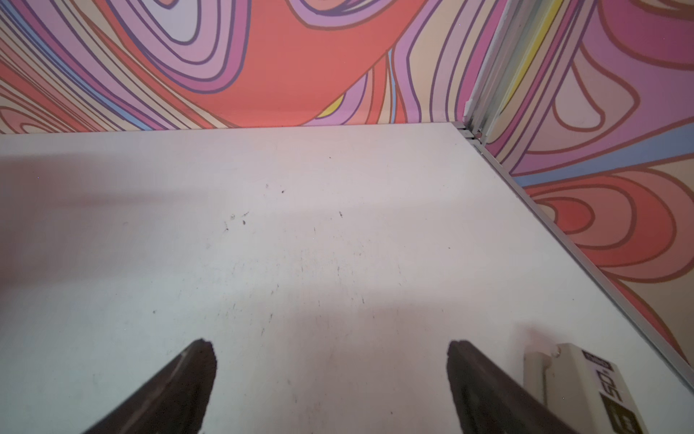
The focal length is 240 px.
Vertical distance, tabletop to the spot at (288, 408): 0 cm
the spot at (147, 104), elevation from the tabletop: 2 cm
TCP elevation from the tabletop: 8 cm
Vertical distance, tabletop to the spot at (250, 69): 6 cm
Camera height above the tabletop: 18 cm
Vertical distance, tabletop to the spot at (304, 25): 11 cm
